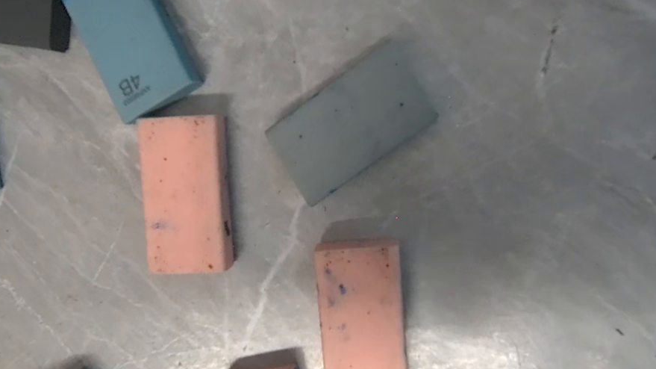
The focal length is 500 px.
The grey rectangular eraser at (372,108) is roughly 1.0 inches across.
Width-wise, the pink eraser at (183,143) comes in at 1.0 inches.
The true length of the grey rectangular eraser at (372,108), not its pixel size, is 1.7 inches.
